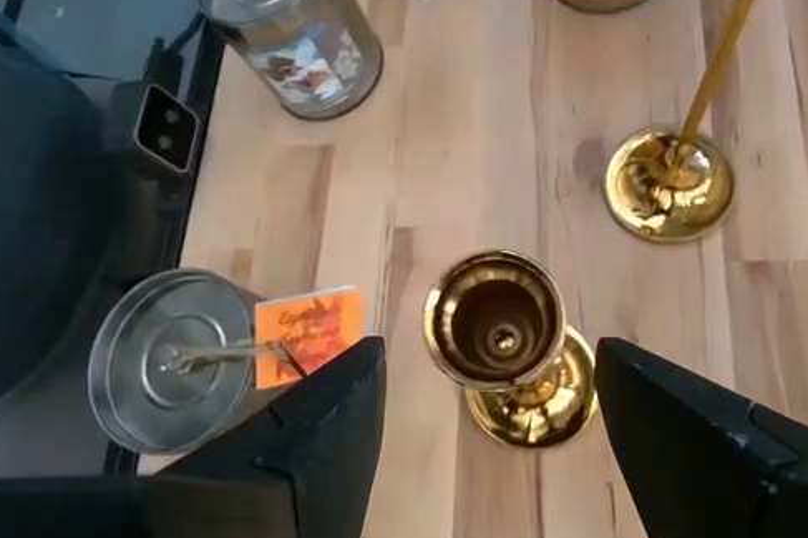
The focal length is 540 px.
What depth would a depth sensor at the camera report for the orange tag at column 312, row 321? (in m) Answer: In this image, the depth of the orange tag at column 312, row 321 is roughly 0.224 m.
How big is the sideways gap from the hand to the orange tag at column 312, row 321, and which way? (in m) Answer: The off-center distance of the orange tag at column 312, row 321 from the gripper centerline is 0.068 m to the left.
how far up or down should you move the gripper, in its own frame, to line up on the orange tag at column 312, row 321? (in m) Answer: The gripper's vertical error to the orange tag at column 312, row 321, expressed in its own frame, is 0.045 m down.
